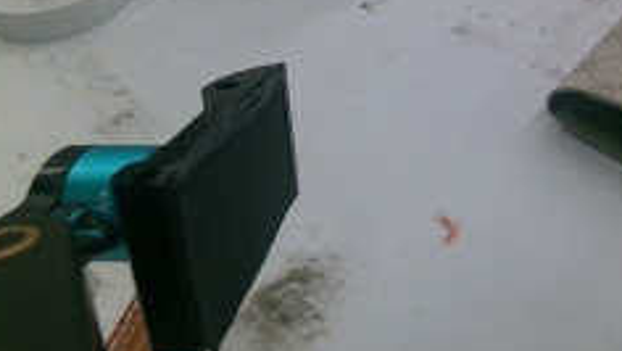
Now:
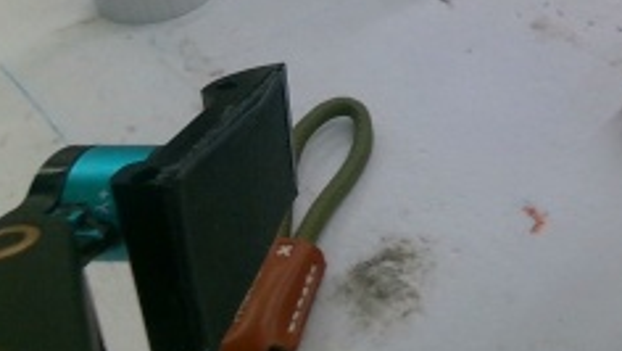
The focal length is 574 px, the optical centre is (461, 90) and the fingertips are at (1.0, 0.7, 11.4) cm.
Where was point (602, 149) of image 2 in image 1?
[520, 153]
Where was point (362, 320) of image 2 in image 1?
[262, 348]
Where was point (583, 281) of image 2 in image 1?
[496, 291]
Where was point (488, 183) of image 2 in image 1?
[402, 194]
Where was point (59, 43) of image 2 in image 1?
out of view
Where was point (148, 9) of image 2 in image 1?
[47, 26]
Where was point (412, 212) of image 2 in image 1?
[321, 229]
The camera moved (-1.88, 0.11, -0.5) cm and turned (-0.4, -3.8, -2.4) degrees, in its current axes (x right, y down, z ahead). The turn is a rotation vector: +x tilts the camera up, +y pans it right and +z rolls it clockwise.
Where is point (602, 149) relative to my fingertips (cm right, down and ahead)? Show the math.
Same point in image 1: (520, 153)
Lens distortion: small
With the camera's turn undone = (520, 153) rotated by (0.4, 3.8, 2.4) degrees = (556, 153)
Shift in x = 556 - 602 = -46 px
Pixels from centre = 556 - 461 = 95 px
Depth = (focal length * move right - pixels from centre * move ahead) / shift = (574 * (-1.88) - 95 * (-0.5)) / (-46) = (-1079.12 - (-47.5)) / (-46) = -1031.62 / (-46) = 22.4 cm
Right of the camera = (x - centre x) * depth / focal length = (602 - 461) * 22.4 / 574 = 5.5 cm
Down from the camera = (y - centre y) * depth / focal length = (149 - 90) * 22.4 / 574 = 2.3 cm
From the fingertips = (right, down, depth) - fingertips = (5.5, 2.3, 22.4) - (1.0, 0.7, 11.4) = (4.5, 1.6, 11.0) cm
Between the fingers? no
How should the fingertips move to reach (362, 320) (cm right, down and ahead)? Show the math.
Same point in image 1: (262, 348)
Lens distortion: small
With the camera's turn undone = (262, 348) rotated by (0.4, 3.8, 2.4) degrees = (294, 330)
Shift in x = 294 - 362 = -68 px
Pixels from centre = 294 - 461 = -167 px
Depth = (focal length * move right - pixels from centre * move ahead) / shift = (574 * (-1.88) - (-167) * (-0.5)) / (-68) = (-1079.12 - 83.5) / (-68) = -1162.62 / (-68) = 17.1 cm
Right of the camera = (x - centre x) * depth / focal length = (362 - 461) * 17.1 / 574 = -2.9 cm
Down from the camera = (y - centre y) * depth / focal length = (320 - 90) * 17.1 / 574 = 6.9 cm
From the fingertips = (right, down, depth) - fingertips = (-2.9, 6.9, 17.1) - (1.0, 0.7, 11.4) = (-3.9, 6.2, 5.7) cm
Between the fingers? no
